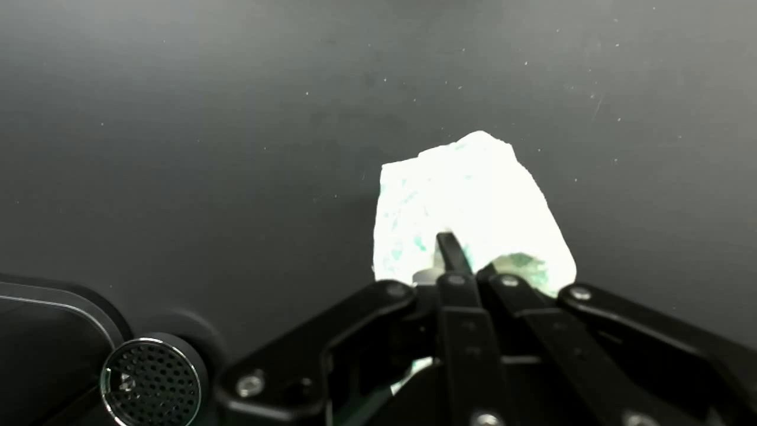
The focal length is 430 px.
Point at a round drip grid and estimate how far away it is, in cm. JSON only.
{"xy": [154, 376], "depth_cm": 36.7}
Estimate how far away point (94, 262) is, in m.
0.39
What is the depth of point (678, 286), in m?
0.36
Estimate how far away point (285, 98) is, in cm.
35.9
